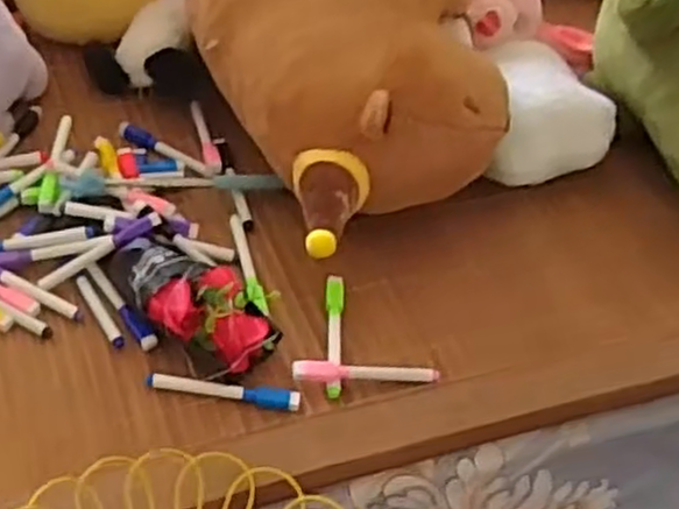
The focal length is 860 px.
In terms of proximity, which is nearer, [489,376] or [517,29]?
[489,376]

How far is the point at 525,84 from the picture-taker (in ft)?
2.743

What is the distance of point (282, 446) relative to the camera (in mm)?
603

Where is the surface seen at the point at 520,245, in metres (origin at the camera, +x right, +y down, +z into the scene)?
(0.157, -0.006, 0.797)

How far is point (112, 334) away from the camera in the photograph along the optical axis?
2.088ft

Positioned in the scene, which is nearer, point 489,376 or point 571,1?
point 489,376

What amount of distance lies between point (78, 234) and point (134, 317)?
8.4cm

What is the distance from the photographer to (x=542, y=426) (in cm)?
66.3

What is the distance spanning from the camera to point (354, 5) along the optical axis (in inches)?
27.45

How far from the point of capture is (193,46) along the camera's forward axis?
80.7cm

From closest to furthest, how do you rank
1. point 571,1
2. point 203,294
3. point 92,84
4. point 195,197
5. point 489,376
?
point 203,294, point 489,376, point 195,197, point 92,84, point 571,1

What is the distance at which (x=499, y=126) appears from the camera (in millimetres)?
732

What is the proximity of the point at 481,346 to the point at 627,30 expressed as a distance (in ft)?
1.085

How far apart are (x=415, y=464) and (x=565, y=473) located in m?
0.133

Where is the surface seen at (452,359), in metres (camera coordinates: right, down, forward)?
(0.088, 0.084, 0.696)

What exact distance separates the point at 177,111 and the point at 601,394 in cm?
45.5

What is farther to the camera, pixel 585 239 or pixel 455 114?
pixel 585 239

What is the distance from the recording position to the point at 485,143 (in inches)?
29.17

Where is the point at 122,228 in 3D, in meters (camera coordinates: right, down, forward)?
(-0.171, -0.020, 0.666)

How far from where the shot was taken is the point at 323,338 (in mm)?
674

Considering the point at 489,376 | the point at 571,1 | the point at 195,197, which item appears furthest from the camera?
the point at 571,1

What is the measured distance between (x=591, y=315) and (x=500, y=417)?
143 millimetres

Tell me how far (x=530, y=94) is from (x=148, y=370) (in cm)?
43.3
